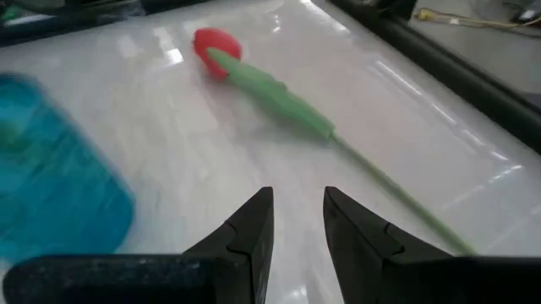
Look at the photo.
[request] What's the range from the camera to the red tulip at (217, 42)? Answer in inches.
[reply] 9.2
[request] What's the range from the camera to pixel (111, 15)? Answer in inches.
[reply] 12.6
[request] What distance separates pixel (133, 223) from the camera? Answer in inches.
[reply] 6.5
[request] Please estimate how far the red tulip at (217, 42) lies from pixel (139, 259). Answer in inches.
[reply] 9.0
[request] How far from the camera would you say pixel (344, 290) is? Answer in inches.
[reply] 3.3
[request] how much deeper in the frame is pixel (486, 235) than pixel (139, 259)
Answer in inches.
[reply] 4.8
